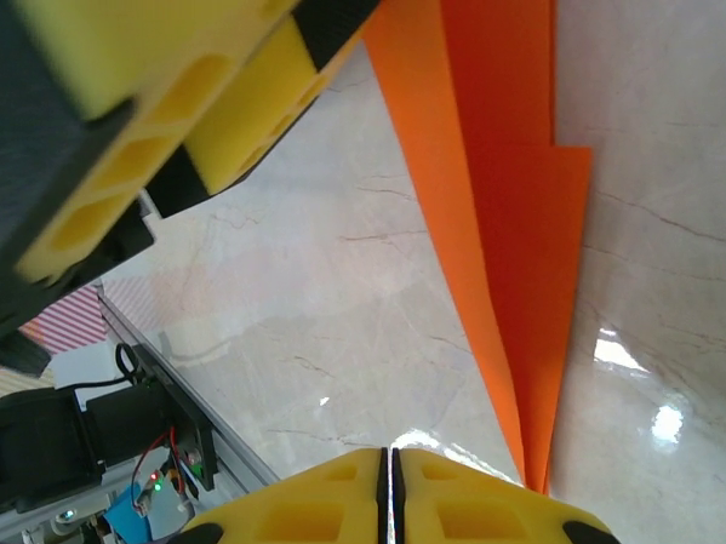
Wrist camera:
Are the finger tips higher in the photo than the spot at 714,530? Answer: Yes.
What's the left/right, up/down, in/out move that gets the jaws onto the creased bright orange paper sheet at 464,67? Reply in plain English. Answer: The gripper-frame move from the fingertips to the creased bright orange paper sheet at 464,67 is 1.8 centimeters right, 7.1 centimeters up and 5.8 centimeters forward.
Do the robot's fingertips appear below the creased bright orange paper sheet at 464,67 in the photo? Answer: Yes.
